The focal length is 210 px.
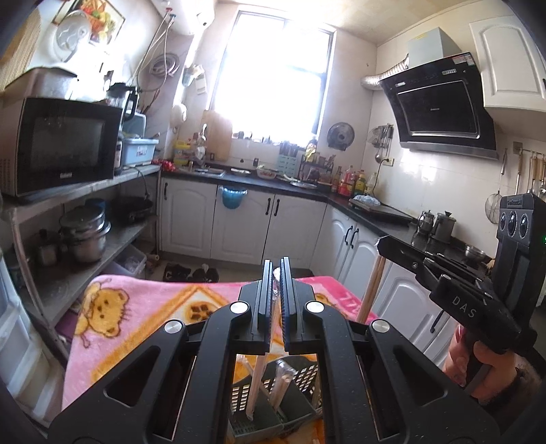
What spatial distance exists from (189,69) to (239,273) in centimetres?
182.7

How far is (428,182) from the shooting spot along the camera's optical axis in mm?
1194

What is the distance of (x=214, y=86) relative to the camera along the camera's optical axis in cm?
175.9

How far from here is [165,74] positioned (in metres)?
1.200

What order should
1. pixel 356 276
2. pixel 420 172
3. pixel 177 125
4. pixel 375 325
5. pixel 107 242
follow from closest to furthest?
1. pixel 375 325
2. pixel 107 242
3. pixel 356 276
4. pixel 420 172
5. pixel 177 125

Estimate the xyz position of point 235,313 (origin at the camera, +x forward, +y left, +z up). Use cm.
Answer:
(7.4, 1.4, -3.7)

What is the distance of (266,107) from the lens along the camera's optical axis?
1.907 meters

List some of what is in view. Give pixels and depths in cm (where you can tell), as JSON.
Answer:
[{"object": "pink cartoon blanket", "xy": [137, 328], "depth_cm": 34.4}, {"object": "plastic-wrapped utensil", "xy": [282, 384], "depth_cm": 16.1}, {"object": "dark slotted utensil basket", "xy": [300, 379], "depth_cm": 25.1}, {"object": "pale chopstick", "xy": [261, 372]}]

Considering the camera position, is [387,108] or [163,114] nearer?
[163,114]

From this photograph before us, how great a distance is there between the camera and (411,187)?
1374 millimetres

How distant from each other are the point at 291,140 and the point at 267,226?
98.3 cm

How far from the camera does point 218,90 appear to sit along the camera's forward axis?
178.3 cm

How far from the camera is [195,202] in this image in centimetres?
143.5

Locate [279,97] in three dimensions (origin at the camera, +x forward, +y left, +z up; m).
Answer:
(1.902, -0.074, 1.221)

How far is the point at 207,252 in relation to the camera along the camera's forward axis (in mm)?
1579

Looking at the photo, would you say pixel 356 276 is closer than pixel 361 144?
Yes

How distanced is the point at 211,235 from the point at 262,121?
3.987ft

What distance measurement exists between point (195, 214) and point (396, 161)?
171.0 centimetres
